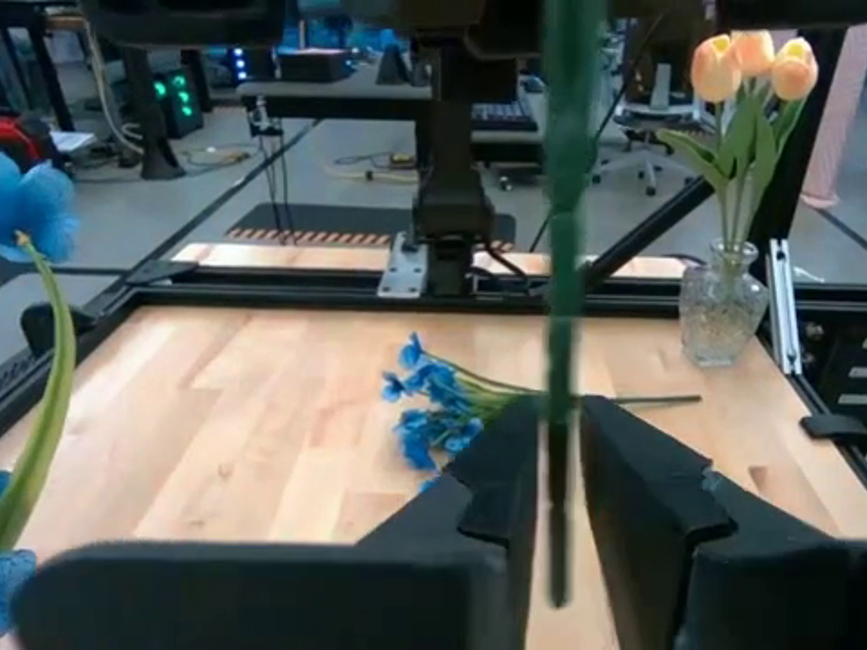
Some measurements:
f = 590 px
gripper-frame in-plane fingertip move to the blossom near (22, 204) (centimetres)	13.4 to the left, 3.5 up
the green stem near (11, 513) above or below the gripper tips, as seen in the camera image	below
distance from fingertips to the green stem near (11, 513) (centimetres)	12.3
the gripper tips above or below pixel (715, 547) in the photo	above
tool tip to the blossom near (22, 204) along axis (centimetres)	5.4
